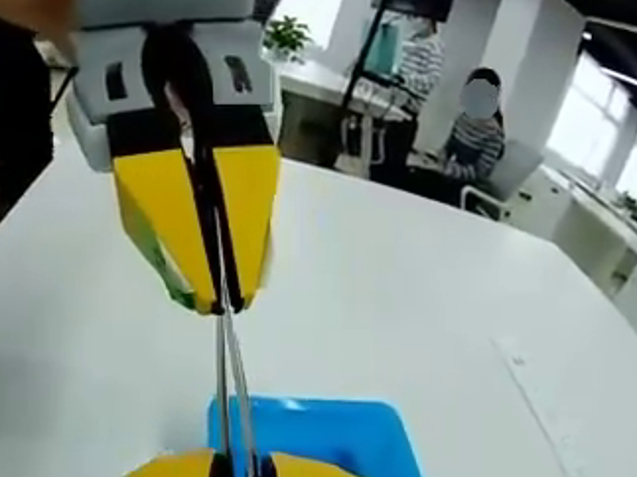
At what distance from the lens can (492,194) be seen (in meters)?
2.290

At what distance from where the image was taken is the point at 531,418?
1.232 feet

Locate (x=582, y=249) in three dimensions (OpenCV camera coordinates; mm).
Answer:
(2133, 45, 2851)

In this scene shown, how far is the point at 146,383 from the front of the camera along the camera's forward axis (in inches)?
10.09

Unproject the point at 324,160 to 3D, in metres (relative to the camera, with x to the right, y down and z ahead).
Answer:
(0.046, -0.509, 2.699)

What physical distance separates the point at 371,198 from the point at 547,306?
0.377 metres

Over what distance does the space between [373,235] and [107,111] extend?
52.2 centimetres

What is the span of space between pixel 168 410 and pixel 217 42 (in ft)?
0.736

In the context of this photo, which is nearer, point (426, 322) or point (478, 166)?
point (426, 322)

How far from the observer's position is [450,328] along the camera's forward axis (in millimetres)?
468

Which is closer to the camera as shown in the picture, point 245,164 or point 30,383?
point 245,164

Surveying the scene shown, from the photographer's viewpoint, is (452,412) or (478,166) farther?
(478,166)

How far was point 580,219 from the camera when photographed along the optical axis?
2.730 metres

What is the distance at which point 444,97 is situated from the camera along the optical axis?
4546mm

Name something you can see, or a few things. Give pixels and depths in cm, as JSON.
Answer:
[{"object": "container", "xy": [361, 458], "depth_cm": 25.5}]

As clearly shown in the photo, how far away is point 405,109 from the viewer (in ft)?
7.781

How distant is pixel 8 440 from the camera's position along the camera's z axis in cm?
17.2

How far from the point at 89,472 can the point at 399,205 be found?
0.689 m
